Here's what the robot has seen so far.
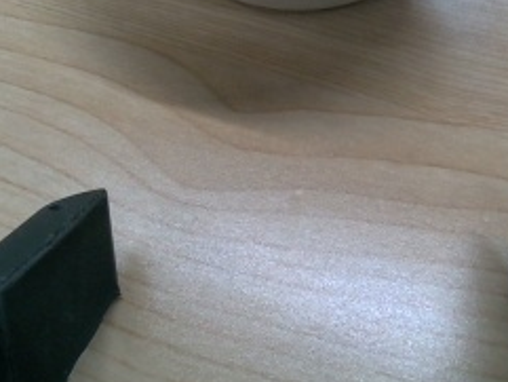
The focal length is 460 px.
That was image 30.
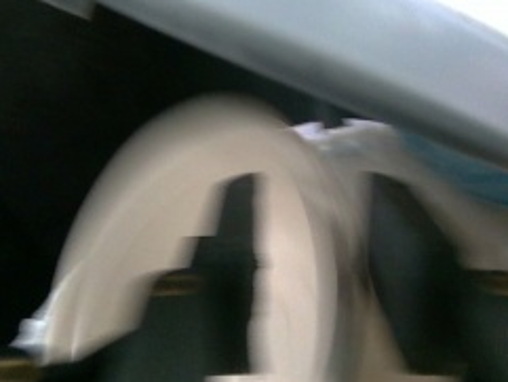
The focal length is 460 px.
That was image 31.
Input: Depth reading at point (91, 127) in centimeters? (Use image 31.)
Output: around 124.7 cm
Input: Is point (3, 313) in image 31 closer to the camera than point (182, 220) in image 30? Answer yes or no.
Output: no
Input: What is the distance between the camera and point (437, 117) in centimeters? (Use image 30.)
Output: around 11.8 cm
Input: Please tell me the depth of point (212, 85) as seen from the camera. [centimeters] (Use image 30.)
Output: around 12.6 cm
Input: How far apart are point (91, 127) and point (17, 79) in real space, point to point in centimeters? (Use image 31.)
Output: around 21.5 cm
